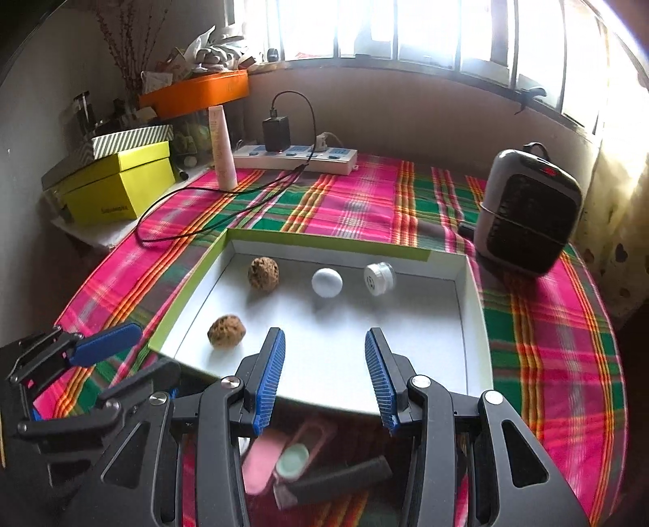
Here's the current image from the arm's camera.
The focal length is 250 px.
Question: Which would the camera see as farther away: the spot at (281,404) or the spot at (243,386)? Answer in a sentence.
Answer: The spot at (281,404) is the more distant one.

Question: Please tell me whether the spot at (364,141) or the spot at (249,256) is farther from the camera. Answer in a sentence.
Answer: My answer is the spot at (364,141).

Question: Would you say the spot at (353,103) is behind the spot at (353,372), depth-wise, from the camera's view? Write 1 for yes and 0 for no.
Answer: 1

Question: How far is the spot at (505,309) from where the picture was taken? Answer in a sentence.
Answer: I'd estimate 20.1cm.

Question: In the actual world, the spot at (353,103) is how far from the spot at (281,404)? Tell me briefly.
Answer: About 58.4cm, straight-line.

